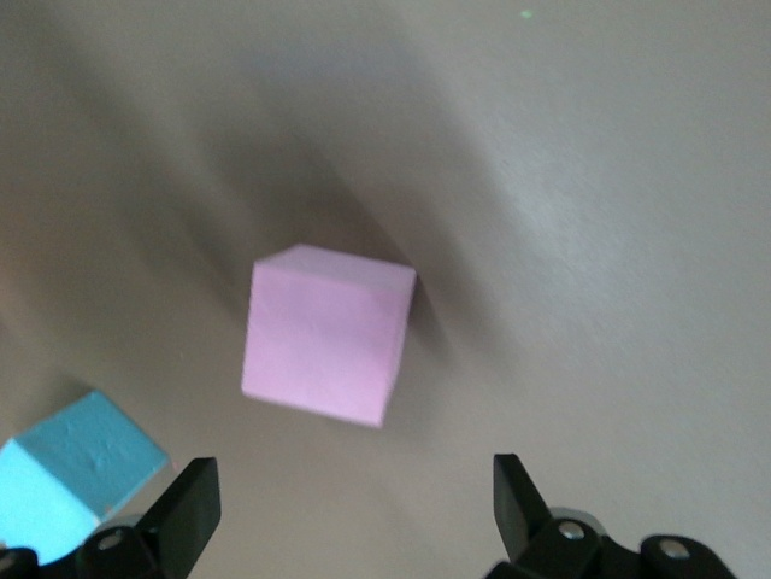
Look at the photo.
Is the light blue cube at 70,471's pixel column index in the image higher than the pink block at 328,310's?
=> No
Drawing a vertical divider line midway between the light blue cube at 70,471 and the pink block at 328,310, which side of it is the light blue cube at 70,471 on, right or left?
=> Left
In pixel coordinates where y counts downward from the top row, which of the light blue cube at 70,471 or the pink block at 328,310 has the smaller y value?
=> The pink block
